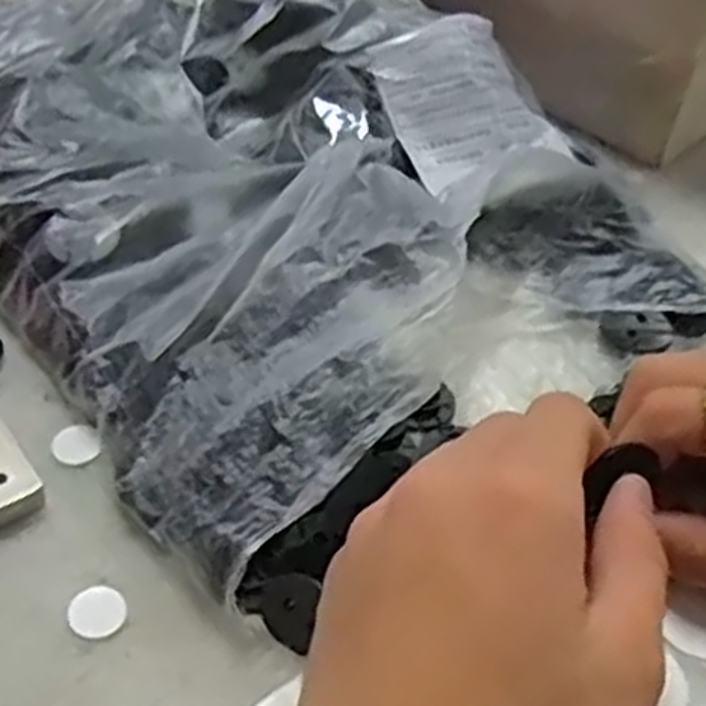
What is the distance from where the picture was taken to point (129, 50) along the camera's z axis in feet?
1.435

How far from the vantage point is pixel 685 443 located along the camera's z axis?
261 mm

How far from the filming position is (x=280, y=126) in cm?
42.2

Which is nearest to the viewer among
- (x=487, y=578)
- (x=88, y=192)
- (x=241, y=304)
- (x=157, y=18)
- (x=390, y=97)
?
(x=487, y=578)

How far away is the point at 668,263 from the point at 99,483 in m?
0.235

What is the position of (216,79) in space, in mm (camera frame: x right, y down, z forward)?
(-64, -128, 450)

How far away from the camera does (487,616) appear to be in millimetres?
197

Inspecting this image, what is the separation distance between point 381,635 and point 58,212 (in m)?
0.223

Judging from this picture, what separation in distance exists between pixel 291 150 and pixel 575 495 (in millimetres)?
237

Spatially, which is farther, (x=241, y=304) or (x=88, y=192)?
(x=88, y=192)

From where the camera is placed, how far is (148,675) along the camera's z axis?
269mm

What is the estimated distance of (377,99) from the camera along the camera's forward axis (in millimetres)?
412

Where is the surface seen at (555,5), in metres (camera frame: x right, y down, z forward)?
(0.097, -0.167, 0.464)

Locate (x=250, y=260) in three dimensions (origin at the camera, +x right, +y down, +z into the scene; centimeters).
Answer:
(-3.8, -3.4, 35.4)

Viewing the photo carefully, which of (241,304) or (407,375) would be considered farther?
(241,304)

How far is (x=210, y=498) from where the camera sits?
284 millimetres

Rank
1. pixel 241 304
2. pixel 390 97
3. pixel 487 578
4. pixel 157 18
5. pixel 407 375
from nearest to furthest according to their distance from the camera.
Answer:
pixel 487 578 < pixel 407 375 < pixel 241 304 < pixel 390 97 < pixel 157 18

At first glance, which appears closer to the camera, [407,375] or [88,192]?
[407,375]

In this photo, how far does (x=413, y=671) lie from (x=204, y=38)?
13.82 inches

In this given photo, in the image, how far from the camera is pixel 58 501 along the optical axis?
11.95 inches

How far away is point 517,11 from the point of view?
0.477 meters

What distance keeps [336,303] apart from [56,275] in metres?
0.103

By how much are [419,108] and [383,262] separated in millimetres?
110
